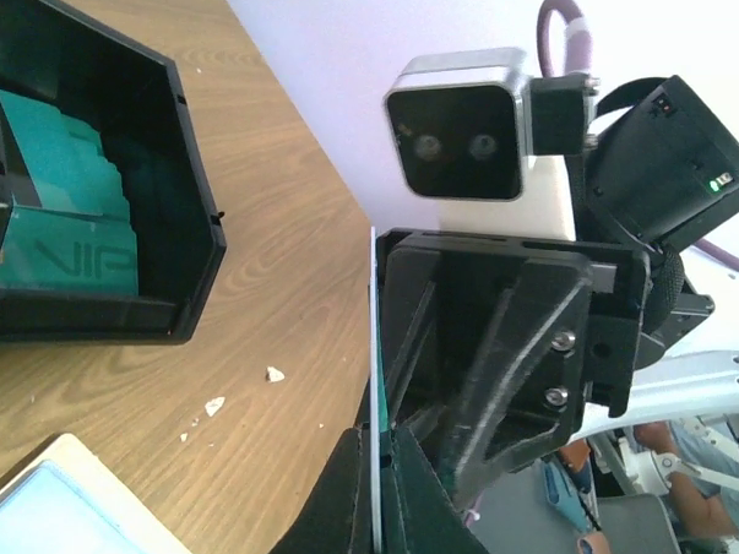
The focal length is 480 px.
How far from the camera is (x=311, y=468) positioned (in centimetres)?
36.8

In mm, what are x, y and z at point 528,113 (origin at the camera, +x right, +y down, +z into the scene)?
(47, -48, 141)

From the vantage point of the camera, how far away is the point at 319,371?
0.429m

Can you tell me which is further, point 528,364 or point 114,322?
point 114,322

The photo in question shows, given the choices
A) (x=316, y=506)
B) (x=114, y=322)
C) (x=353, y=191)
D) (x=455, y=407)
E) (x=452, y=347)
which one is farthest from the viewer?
(x=353, y=191)

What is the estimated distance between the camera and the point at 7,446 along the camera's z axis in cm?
21.8

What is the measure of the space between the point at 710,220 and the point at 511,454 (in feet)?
0.529

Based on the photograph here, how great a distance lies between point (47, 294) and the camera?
21.4 centimetres

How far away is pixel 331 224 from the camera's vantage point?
57.3 cm

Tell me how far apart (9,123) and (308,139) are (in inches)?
15.22

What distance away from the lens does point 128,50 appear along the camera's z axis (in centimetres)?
29.3

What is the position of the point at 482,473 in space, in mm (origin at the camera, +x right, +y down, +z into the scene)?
(28, 50, 120)

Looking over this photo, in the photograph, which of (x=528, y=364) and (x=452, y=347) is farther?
(x=452, y=347)

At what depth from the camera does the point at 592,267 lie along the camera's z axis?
0.161 meters

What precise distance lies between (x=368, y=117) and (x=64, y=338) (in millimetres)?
514

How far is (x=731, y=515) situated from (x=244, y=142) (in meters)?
1.600

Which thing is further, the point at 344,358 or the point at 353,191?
the point at 353,191

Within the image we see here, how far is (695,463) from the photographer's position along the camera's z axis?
1.243 metres

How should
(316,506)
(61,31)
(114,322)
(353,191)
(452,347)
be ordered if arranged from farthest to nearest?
(353,191) > (61,31) > (114,322) > (452,347) > (316,506)

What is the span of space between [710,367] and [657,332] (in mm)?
166

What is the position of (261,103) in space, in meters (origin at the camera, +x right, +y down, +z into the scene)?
(-0.126, -0.202, 0.565)

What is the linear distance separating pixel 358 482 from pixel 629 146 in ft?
0.644

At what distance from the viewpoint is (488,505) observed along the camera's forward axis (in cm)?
57.4
